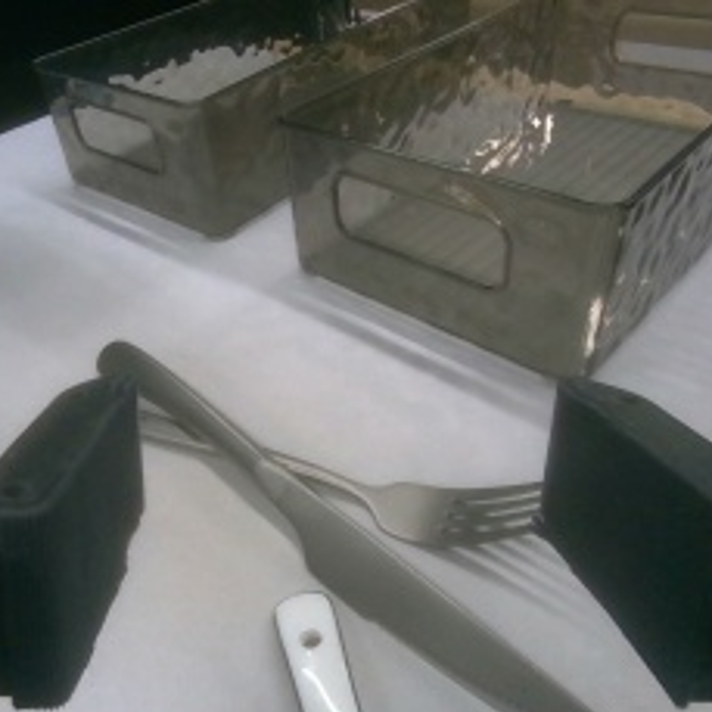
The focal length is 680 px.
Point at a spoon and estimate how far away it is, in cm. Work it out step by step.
Position in the image: (318, 654)
Edges: (293, 680), (347, 666)
Apparent span = √((347 − 293)² + (680 − 666)²) = 56 px
Physical span ≈ 1.5 cm
Distance = focal length × physical span / apparent span = 680 × 1.5 / 56 = 18.2 cm
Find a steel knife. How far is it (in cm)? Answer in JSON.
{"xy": [309, 527], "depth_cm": 22.4}
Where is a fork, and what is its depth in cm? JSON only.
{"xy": [418, 505], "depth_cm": 22.5}
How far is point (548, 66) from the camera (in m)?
0.44
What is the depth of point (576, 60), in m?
0.43
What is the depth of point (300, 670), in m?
0.18
